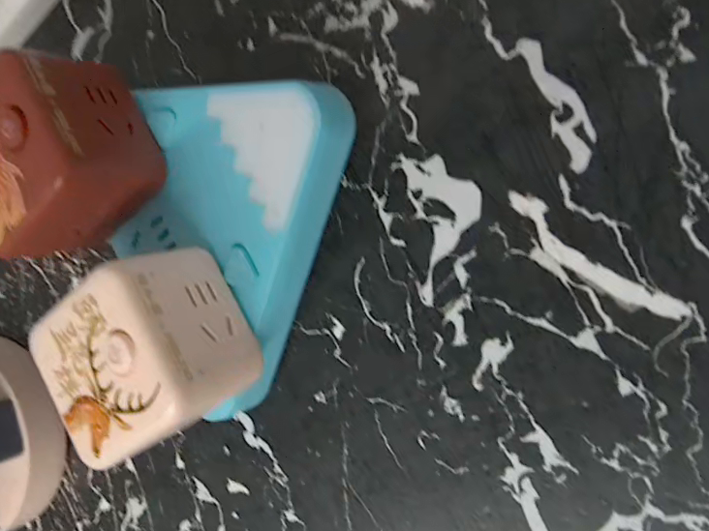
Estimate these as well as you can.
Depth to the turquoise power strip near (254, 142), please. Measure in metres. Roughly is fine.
0.25 metres or so.
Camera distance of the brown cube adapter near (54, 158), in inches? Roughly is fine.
Depth: 9 inches.
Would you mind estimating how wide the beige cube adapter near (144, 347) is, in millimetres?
75 millimetres, roughly.
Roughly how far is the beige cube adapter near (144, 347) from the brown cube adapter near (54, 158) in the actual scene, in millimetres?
My estimate is 71 millimetres.
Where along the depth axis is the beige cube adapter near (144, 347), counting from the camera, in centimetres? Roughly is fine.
Looks like 22 centimetres.
